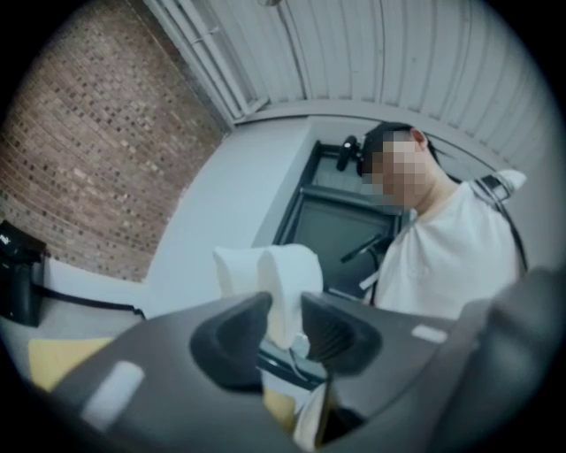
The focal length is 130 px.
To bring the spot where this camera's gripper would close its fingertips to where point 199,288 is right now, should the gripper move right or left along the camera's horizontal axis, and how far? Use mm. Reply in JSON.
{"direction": "left", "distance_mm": 619}

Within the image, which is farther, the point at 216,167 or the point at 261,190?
the point at 216,167

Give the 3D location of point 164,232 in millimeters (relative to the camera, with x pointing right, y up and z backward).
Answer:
(-1321, -61, -1184)

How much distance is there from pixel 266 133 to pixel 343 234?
52.14 inches

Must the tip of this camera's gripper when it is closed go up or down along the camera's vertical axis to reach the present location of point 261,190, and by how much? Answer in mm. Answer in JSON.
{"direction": "up", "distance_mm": 325}

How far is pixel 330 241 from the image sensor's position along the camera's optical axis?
113.3 cm

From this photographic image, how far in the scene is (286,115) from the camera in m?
1.28

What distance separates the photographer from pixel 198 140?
122.7 cm

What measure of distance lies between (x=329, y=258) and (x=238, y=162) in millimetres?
1253

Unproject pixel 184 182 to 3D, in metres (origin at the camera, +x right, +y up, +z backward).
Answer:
(-1.135, 0.501, -1.265)

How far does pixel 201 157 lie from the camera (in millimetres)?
1343

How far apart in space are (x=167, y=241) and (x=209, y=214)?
0.62 m

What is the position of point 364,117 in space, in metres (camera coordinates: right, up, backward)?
(0.781, 1.068, -0.961)

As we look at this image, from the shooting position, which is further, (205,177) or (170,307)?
(205,177)

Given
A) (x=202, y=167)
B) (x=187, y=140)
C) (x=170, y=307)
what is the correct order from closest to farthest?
(x=170, y=307), (x=187, y=140), (x=202, y=167)

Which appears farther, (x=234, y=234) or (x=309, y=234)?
(x=309, y=234)

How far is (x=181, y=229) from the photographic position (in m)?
1.10

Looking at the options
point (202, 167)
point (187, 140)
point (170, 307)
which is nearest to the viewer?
point (170, 307)

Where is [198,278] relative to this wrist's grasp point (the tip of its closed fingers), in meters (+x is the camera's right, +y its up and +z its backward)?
(-0.641, -0.327, -0.738)

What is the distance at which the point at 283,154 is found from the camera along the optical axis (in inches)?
42.00

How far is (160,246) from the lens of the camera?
113.0 cm

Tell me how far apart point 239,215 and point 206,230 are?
1.060 feet

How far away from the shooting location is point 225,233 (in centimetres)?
92.3

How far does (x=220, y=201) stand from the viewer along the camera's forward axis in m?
1.07

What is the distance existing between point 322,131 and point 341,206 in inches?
34.61

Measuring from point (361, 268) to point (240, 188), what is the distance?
1.20 metres

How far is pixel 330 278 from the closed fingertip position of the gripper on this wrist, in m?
1.10
